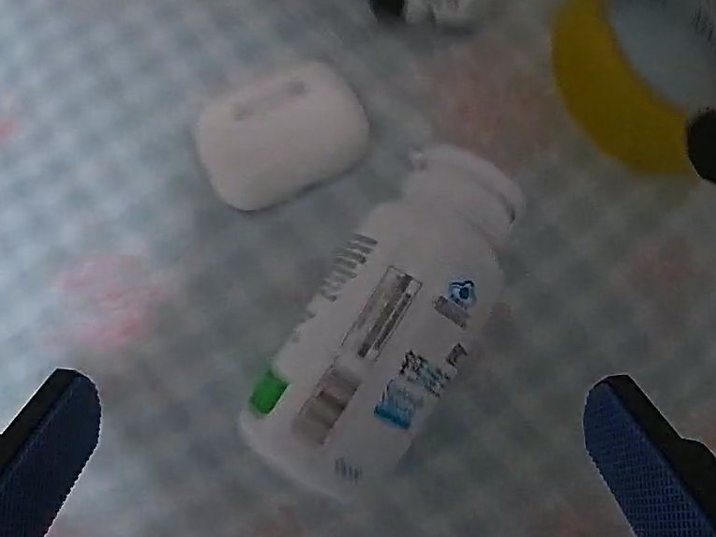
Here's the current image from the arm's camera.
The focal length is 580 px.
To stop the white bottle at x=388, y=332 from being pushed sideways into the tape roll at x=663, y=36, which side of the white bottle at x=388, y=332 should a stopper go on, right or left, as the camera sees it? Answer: right
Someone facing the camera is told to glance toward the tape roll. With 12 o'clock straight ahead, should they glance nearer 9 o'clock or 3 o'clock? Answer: 9 o'clock
